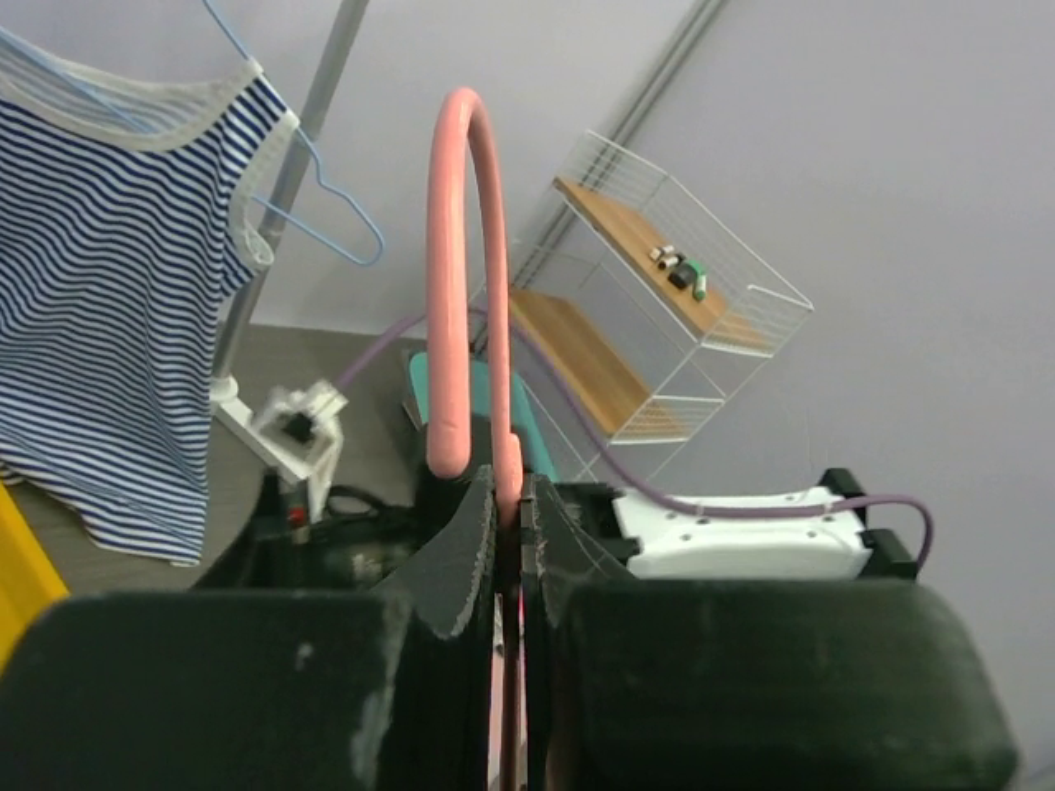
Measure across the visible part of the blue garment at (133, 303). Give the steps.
Actual size ≈ 40.5 cm
Opposite edges: (117, 548), (148, 85)
Size in the image = sqrt((148 - 117)^2 + (548 - 85)^2) = 464 px
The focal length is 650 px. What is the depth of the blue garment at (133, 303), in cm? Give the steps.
Depth = focal length * actual size / size in the image = 650 * 40.5 / 464 = 56.7 cm
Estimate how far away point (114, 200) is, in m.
0.501
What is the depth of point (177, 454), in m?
0.644
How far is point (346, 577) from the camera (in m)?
0.361
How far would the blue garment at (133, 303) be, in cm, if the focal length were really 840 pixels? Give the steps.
Depth = focal length * actual size / size in the image = 840 * 40.5 / 464 = 73.3 cm
